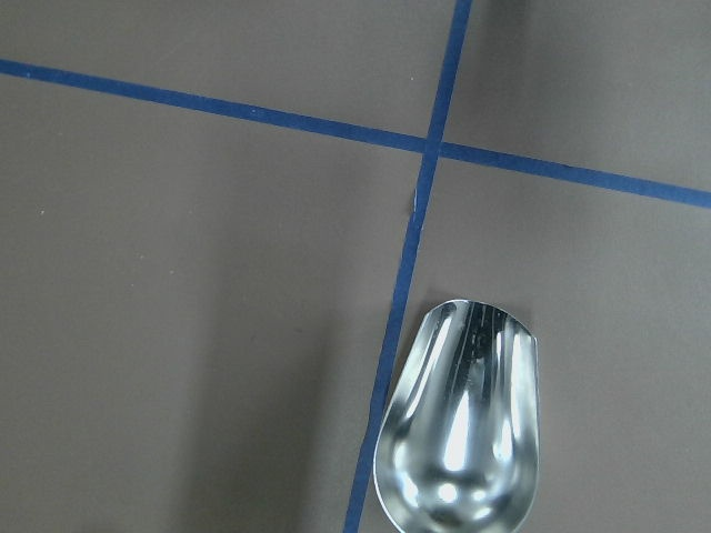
Question: Pixel <584, 319> — depth, in mm?
Answer: 333 millimetres.

Question: What's the z-distance of pixel <203, 77> from the camera, in mm?
Answer: 349 millimetres.

Question: Could you work out the distance between pixel <584, 319> and pixel <208, 362>, in mm?
Answer: 253 millimetres.

